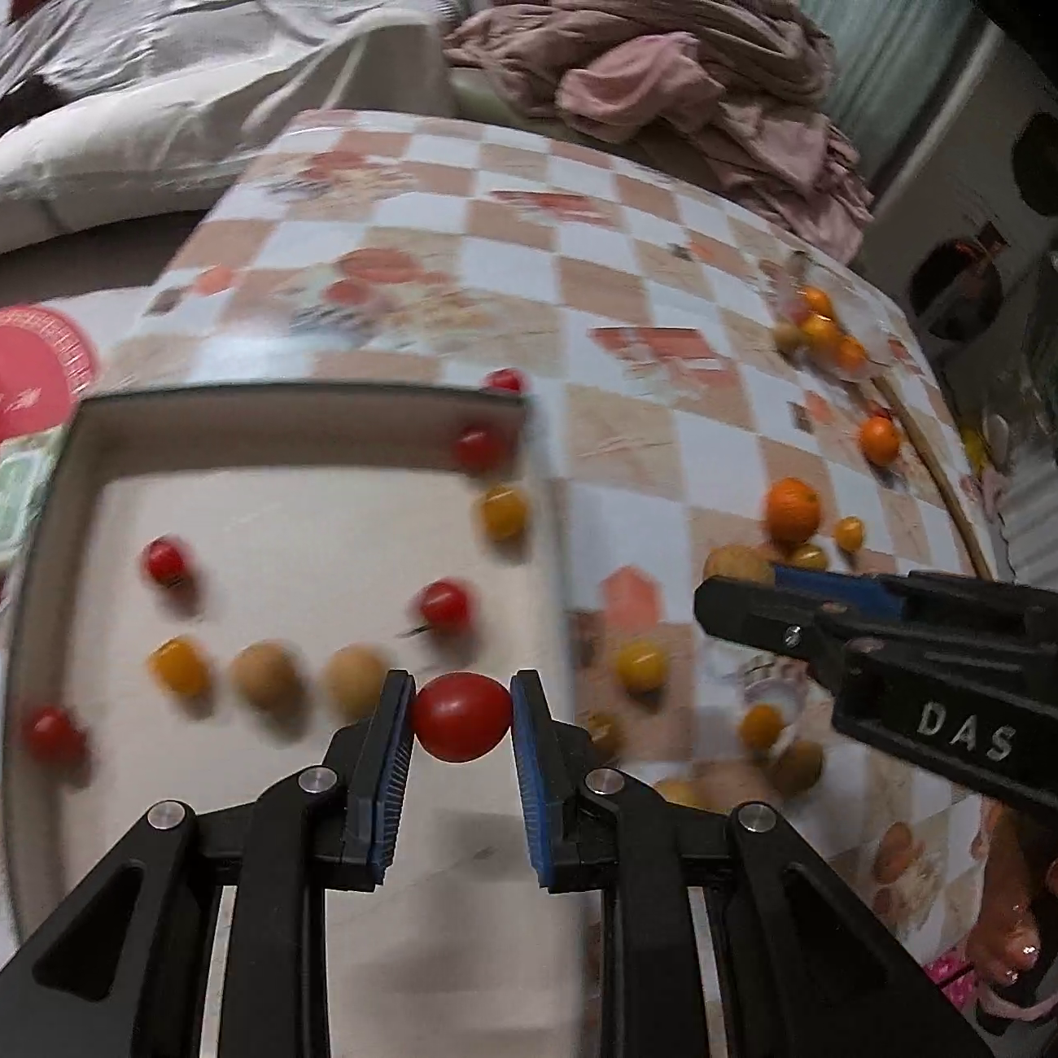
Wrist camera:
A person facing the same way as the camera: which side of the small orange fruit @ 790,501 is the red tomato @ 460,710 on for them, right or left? left
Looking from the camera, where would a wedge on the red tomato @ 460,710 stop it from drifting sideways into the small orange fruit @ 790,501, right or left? right
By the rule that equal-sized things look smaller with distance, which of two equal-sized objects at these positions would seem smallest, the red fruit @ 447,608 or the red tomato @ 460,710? the red fruit
